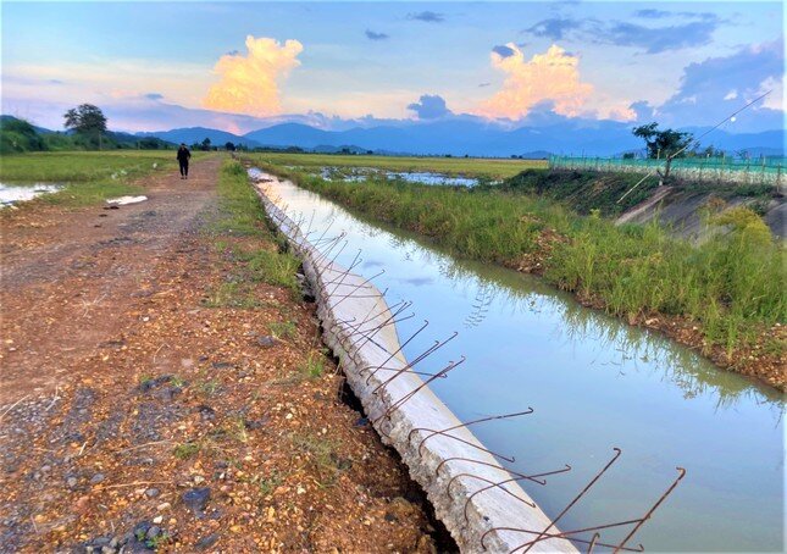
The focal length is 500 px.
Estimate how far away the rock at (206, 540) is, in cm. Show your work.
Endpoints: (194, 546), (218, 536)
Real span ≈ 11.9 cm
Span in the image = √((218 − 194)² + (546 − 536)²) = 26 px
Distance = focal length × real span ÷ span in the image = 500 × 11.9 ÷ 26 = 228.8 cm
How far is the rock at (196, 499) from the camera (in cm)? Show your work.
Endpoints: (198, 487), (198, 516)
Real span ≈ 14.7 cm
Span in the image = 516 − 487 = 29 px
Distance = focal length × real span ÷ span in the image = 500 × 14.7 ÷ 29 = 253.4 cm
